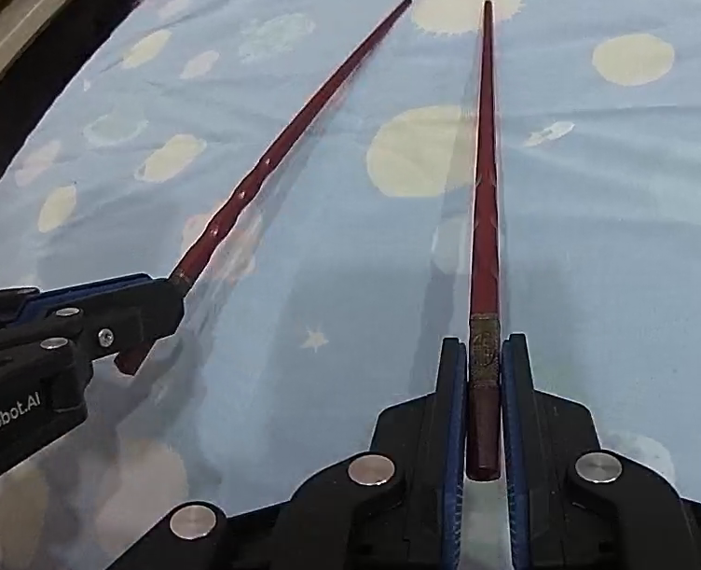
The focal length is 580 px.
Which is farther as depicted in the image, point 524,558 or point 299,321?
point 299,321

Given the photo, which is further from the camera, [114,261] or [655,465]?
[114,261]

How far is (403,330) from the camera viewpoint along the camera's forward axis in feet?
0.599

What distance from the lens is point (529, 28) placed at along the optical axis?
0.239 meters

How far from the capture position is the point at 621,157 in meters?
0.181

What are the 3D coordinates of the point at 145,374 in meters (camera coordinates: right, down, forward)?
(-0.082, 0.036, 0.218)

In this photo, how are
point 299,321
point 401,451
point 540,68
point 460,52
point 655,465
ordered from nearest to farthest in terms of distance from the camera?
point 401,451 < point 655,465 < point 299,321 < point 540,68 < point 460,52

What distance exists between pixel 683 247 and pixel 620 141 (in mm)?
51

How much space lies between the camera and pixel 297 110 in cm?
27.2

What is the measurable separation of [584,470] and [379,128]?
7.60 inches

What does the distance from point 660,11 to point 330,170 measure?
166 millimetres

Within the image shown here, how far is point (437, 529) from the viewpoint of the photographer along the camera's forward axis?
0.232 feet

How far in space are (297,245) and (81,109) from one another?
0.276 m

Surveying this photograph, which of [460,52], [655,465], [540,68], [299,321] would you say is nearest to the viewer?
[655,465]

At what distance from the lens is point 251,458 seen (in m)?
0.180

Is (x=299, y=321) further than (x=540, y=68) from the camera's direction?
No

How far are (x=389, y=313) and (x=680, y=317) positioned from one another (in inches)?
3.57

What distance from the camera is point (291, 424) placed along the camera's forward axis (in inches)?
7.12

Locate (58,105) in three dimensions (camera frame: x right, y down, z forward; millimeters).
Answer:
(-251, -135, 422)

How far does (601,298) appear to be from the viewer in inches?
6.26

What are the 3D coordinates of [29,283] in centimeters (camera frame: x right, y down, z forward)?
(-18.5, 0.5, 29.3)

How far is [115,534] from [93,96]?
0.326 metres

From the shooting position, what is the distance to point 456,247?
19.1cm
